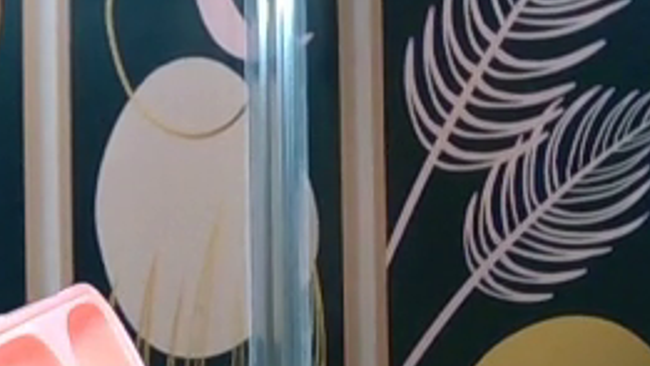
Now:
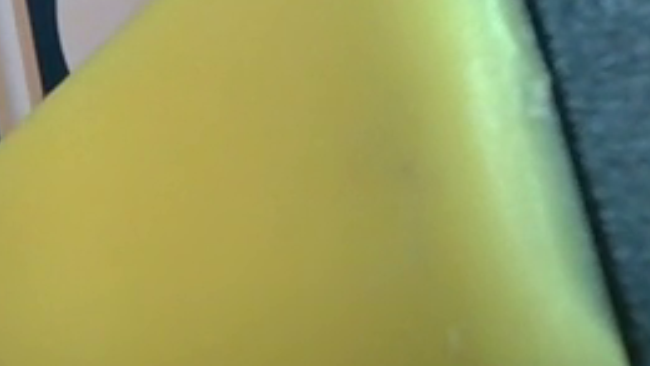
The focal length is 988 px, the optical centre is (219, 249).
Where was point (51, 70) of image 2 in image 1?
[82, 242]
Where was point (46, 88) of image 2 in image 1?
[75, 257]
